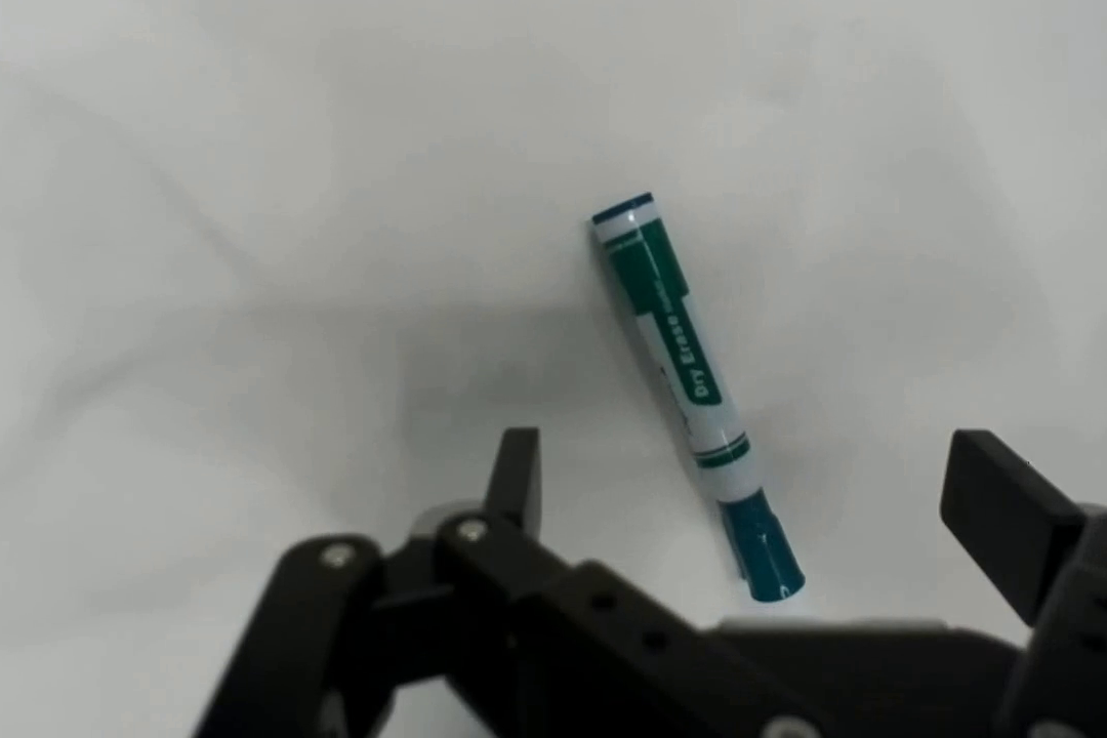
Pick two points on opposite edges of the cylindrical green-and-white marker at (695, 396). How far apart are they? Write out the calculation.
Physical size: about 13.0 cm
Opposite edges: (619, 204), (777, 599)
Size in pixels = sqrt((777 - 619)^2 + (599 - 204)^2) = 425 px
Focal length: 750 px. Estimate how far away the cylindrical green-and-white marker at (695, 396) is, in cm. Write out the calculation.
Distance from the camera = focal length * physical size / size in pixels = 750 * 13.0 / 425 = 22.9 cm
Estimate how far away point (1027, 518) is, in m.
0.13
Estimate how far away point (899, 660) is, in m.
0.09
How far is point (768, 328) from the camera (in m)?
0.24
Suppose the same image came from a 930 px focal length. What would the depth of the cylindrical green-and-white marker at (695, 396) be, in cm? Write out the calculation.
Distance from the camera = focal length * physical size / size in pixels = 930 * 13.0 / 425 = 28.4 cm
